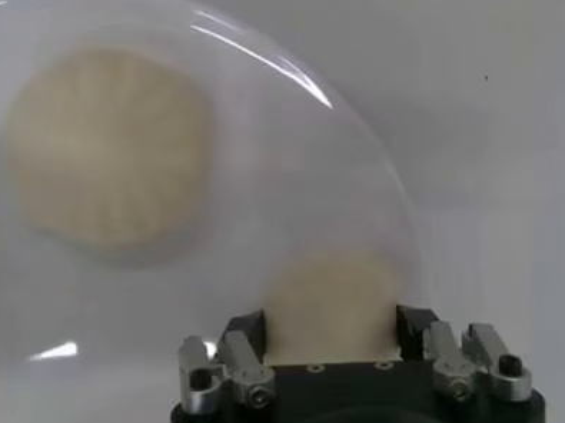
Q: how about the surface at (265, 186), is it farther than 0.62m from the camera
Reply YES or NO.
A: NO.
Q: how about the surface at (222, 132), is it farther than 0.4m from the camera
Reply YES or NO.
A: NO.
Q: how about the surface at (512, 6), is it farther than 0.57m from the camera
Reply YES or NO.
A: NO.
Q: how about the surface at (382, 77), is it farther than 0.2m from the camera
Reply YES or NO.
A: YES.
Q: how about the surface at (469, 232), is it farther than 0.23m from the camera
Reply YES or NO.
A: YES.
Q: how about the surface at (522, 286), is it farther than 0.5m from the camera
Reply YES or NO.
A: NO.
